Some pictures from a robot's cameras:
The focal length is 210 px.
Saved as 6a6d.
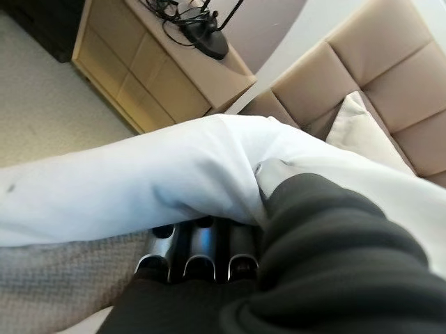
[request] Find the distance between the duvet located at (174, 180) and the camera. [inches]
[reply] approximately 3.5 inches
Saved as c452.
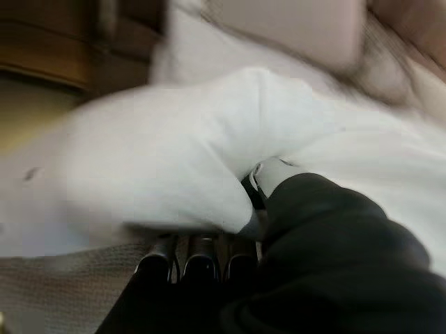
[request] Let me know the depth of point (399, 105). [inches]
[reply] approximately 33.4 inches
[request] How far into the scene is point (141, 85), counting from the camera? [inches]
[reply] approximately 23.5 inches
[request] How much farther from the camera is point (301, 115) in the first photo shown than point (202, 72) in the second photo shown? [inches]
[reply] 13.6 inches
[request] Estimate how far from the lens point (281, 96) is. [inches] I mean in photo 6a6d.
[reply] approximately 30.8 inches
